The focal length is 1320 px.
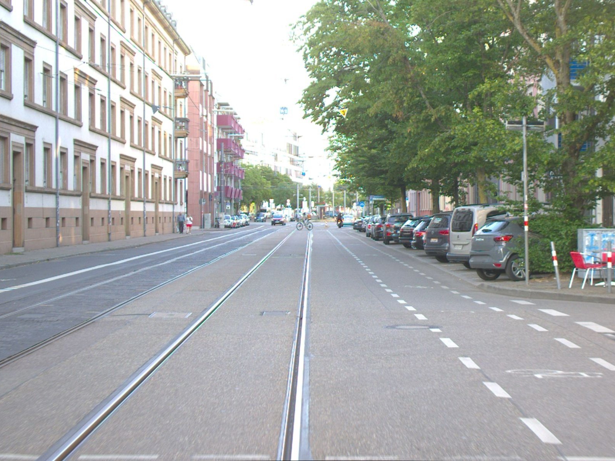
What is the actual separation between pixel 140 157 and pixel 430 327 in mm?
60895

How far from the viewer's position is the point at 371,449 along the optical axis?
8.49 m

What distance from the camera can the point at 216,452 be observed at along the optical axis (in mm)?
8330

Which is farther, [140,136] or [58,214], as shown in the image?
[140,136]

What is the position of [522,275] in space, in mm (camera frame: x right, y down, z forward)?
(4858, 1003, 29747)

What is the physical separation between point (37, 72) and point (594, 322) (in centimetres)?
3587

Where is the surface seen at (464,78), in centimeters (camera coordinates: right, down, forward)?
(523, -504, 4382)

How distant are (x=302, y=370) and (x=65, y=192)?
142ft

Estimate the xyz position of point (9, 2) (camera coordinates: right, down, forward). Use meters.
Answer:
(-10.22, -7.79, 45.35)

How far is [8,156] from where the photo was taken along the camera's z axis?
4507cm

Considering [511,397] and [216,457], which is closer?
[216,457]

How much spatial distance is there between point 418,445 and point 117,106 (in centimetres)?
6169

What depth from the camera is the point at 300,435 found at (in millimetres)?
9295

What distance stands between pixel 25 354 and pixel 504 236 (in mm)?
17226

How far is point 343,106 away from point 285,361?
46.8m

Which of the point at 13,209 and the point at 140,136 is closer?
the point at 13,209

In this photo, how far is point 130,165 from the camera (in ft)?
240

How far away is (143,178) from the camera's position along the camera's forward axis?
77915 mm

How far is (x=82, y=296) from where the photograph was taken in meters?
23.8

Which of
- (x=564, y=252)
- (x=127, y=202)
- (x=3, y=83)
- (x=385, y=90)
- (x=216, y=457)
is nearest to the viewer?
(x=216, y=457)

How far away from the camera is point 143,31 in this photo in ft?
260

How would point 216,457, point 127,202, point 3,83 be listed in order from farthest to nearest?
point 127,202 → point 3,83 → point 216,457

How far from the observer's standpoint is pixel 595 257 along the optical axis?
25.6 meters
